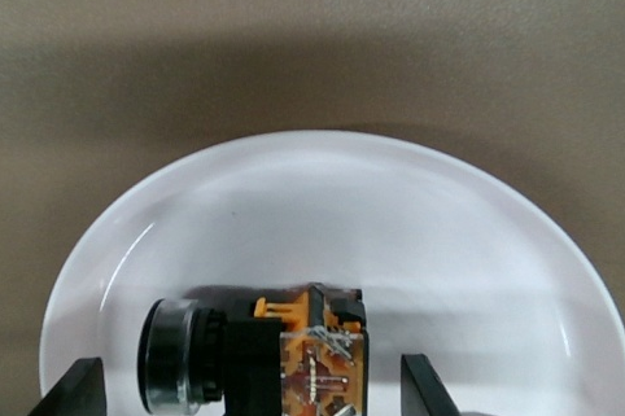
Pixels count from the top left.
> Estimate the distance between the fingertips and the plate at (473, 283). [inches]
The fingertips are 3.0 inches from the plate at (473, 283).
